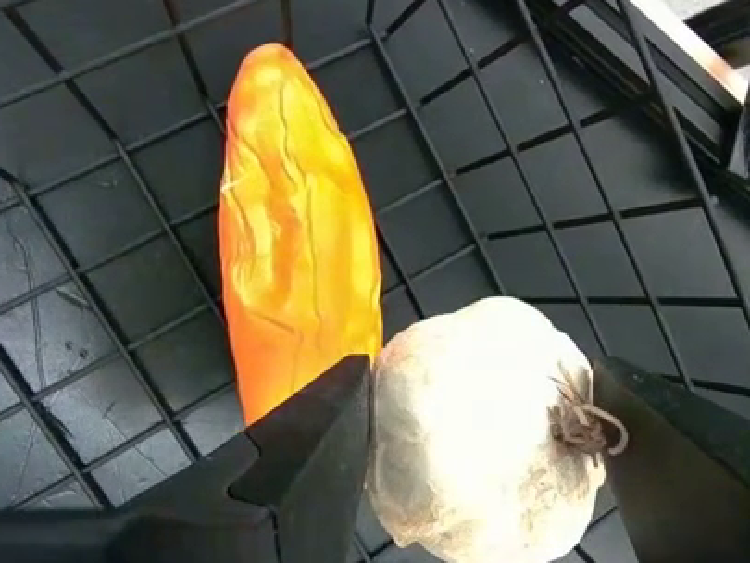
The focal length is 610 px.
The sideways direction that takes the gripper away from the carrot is right.
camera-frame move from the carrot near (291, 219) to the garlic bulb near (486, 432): 4.6 cm right, 4.1 cm down and 6.4 cm back
